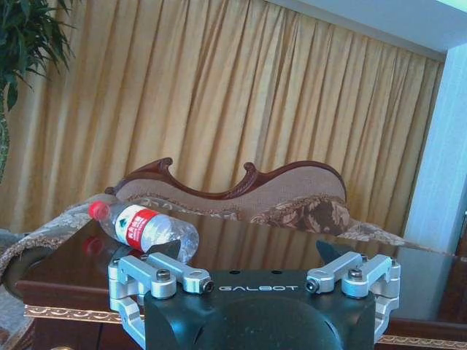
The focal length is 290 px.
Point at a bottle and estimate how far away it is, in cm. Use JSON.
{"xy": [135, 225], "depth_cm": 42.2}
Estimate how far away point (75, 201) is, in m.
2.300
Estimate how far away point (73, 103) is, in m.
2.210
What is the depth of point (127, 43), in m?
2.249
